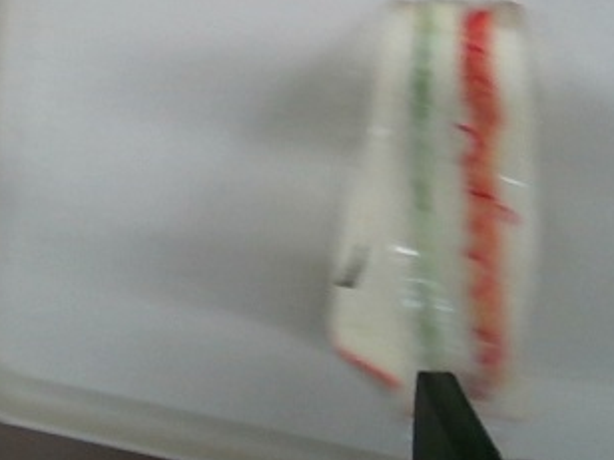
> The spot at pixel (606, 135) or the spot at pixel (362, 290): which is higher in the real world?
the spot at pixel (362, 290)
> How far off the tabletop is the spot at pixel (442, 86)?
about 8.9 centimeters
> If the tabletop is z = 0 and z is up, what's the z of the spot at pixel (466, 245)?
about 9.2 centimeters
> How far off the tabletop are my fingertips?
about 15.6 centimeters
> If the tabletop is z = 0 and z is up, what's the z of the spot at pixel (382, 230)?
about 8.5 centimeters
